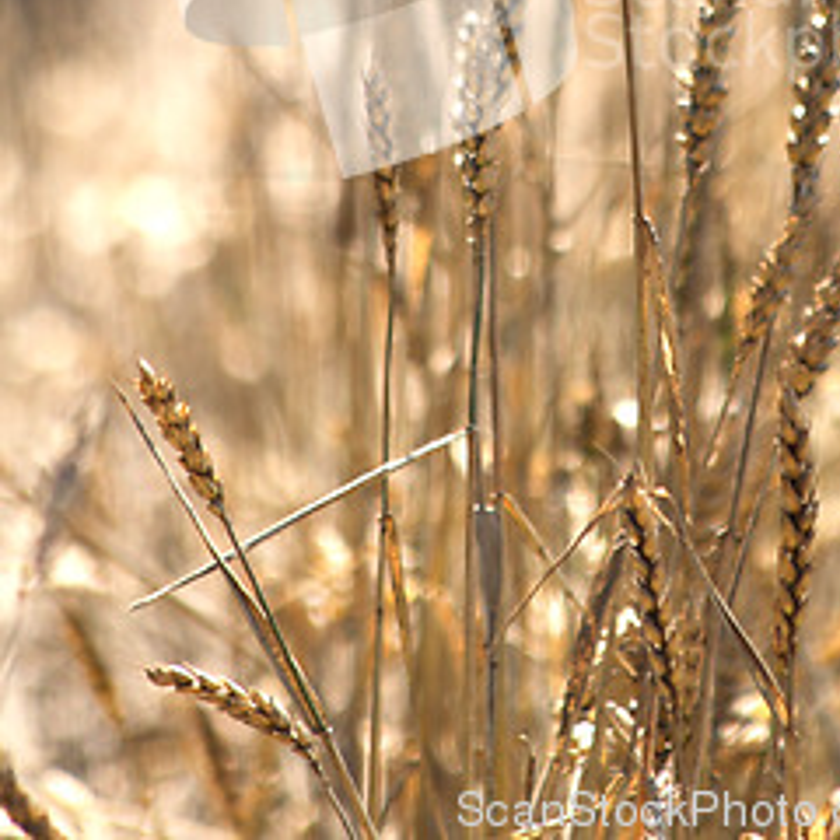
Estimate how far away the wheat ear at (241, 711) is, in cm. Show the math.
Edge pixels: (146, 668), (322, 765)
Real size: about 5.8 cm
Size in pixels = sqrt((322 - 146)^2 + (765 - 668)^2) = 201 px
Focal length: about 8240 px
Depth = focal length * real size / size in pixels = 8240 * 5.8 / 201 = 237.8 cm
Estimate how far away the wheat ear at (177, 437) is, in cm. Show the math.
Edge pixels: (138, 361), (225, 509)
Real size: about 4.9 cm
Size in pixels = sqrt((225 - 138)^2 + (509 - 361)^2) = 172 px
Depth = focal length * real size / size in pixels = 8240 * 4.9 / 172 = 234.7 cm
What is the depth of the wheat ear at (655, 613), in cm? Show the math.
Edge pixels: (630, 473), (677, 748)
Real size: about 8.1 cm
Size in pixels = sqrt((677 - 630)^2 + (748 - 473)^2) = 279 px
Depth = focal length * real size / size in pixels = 8240 * 8.1 / 279 = 239.2 cm
